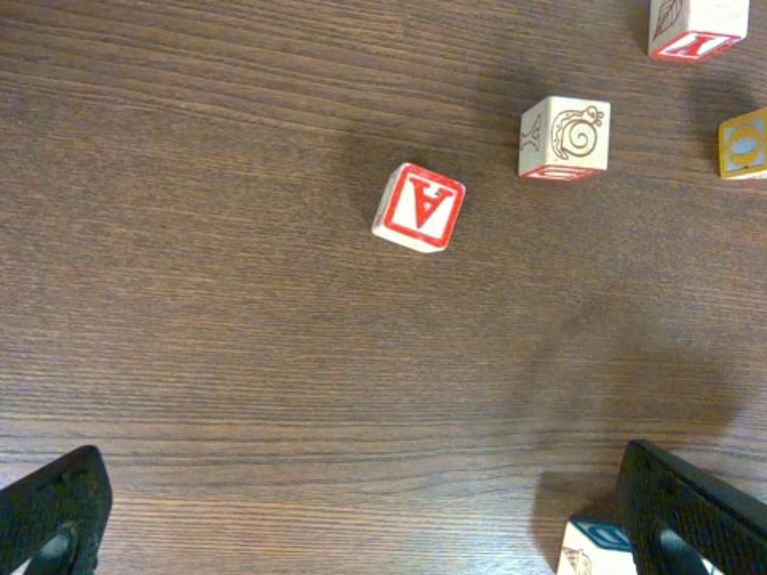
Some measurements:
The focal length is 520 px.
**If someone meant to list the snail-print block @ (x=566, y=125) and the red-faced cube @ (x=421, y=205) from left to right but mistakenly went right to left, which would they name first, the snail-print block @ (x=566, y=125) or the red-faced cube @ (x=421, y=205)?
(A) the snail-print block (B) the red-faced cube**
A

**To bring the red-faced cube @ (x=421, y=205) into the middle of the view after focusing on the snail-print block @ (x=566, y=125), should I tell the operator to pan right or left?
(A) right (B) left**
B

